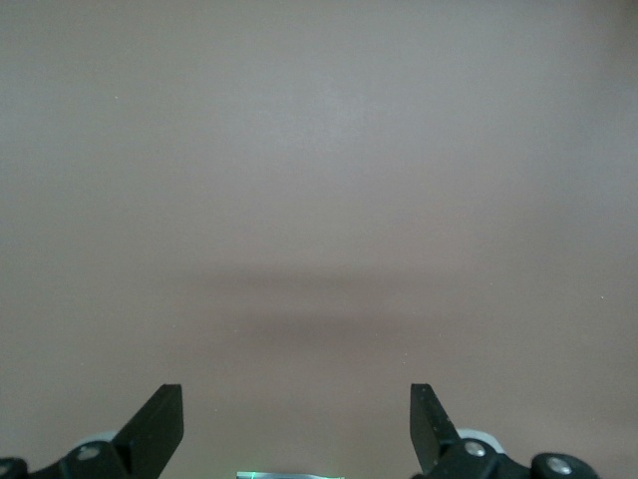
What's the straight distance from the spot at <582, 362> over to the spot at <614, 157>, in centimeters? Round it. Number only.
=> 34
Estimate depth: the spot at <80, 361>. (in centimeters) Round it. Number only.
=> 66
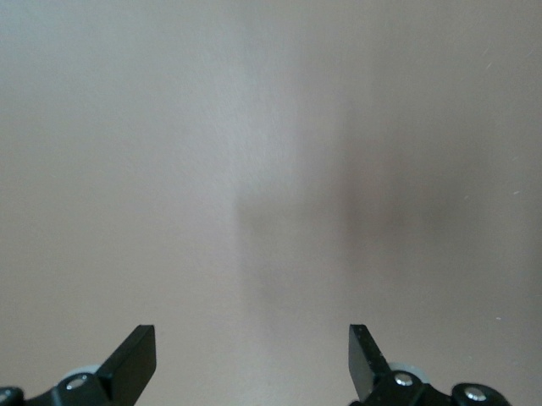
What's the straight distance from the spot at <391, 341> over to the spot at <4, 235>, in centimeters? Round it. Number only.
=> 35
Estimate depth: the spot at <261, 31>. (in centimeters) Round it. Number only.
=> 24
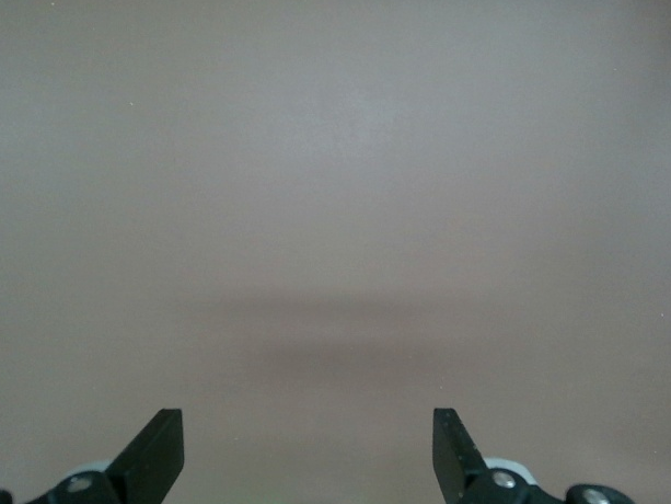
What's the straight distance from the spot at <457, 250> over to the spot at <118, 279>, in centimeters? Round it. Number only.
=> 52
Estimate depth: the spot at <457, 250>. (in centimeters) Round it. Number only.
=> 63
